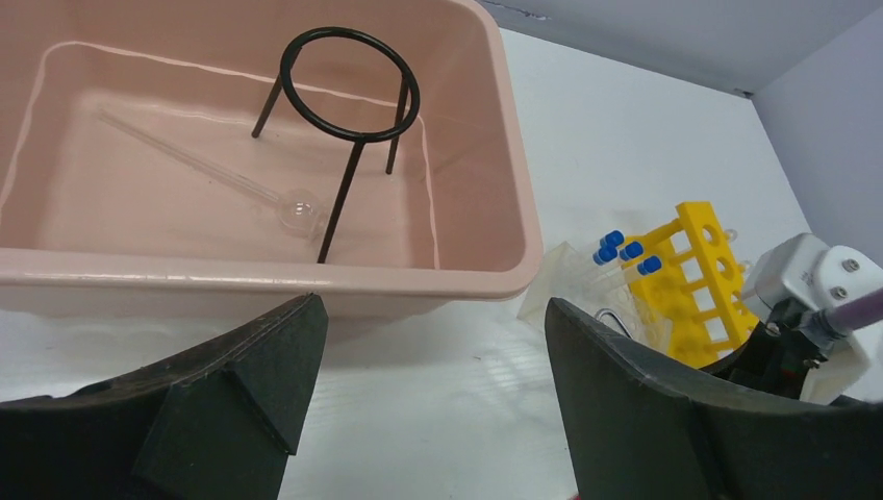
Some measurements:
Sideways direction to move the gripper toward the yellow holed rack at x=663, y=289? -> right
The pink tub at x=136, y=239 is fixed. To meet it, should the yellow holed rack at x=663, y=289 go farther from the camera or closer to the camera? Reply with one of those two words. -> closer
To bring the yellow holed rack at x=663, y=289 to the pink tub at x=136, y=239, should the robot move it toward the left or the right side of the image? -> left
